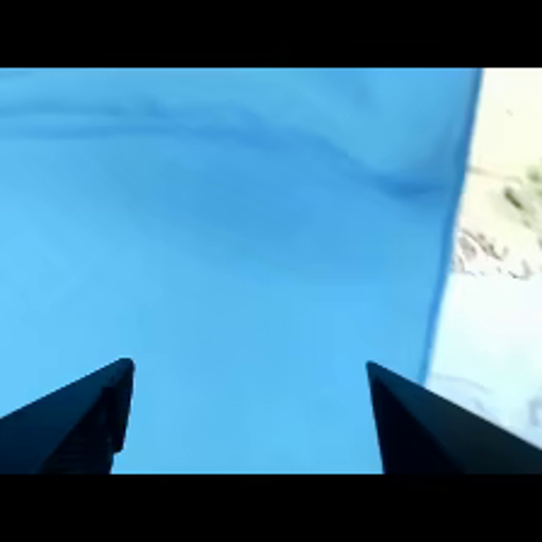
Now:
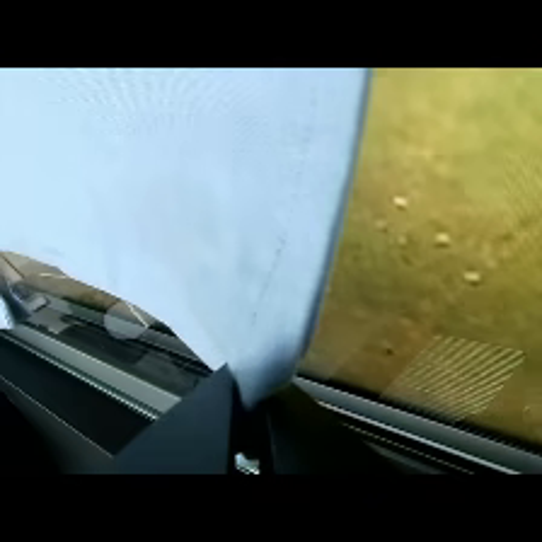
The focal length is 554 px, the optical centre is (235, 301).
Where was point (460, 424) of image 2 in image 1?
out of view
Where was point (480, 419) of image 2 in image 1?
out of view
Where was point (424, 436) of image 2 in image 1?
out of view
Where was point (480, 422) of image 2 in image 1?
out of view
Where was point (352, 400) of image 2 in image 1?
out of view
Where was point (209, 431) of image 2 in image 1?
on the gripper
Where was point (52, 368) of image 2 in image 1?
out of view
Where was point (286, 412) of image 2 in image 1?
on the gripper
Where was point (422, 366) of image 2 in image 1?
out of view
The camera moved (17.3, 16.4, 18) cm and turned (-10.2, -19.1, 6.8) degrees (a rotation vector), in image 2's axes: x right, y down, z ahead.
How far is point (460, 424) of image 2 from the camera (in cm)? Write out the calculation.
Same point in image 1: out of view, so can't triangulate
Depth by eye ≈ 18.4 cm
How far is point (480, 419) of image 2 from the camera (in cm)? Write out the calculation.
Same point in image 1: out of view, so can't triangulate
Depth by eye ≈ 17.6 cm
